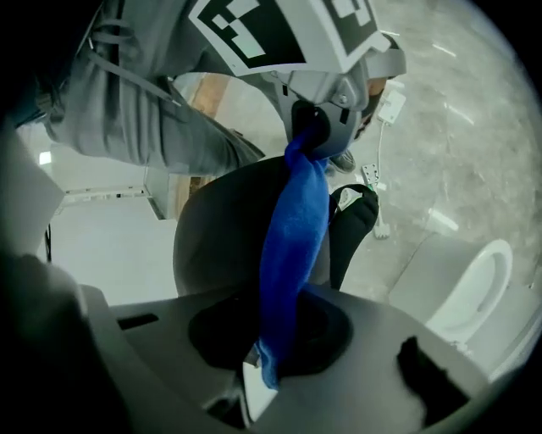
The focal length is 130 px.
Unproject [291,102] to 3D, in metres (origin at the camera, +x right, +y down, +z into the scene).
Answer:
(0.022, -0.132, 0.116)

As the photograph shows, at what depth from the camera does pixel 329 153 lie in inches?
5.65

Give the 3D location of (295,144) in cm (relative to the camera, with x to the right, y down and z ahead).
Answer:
(3.1, -9.6, 15.4)

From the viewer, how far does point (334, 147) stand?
133mm

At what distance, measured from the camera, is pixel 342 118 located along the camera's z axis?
0.316 feet

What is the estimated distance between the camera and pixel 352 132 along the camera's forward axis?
10.1cm

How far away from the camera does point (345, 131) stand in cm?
10.6

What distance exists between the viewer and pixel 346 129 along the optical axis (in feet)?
0.336

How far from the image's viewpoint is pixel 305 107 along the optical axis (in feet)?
0.418

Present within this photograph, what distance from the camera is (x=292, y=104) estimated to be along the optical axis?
11.8cm
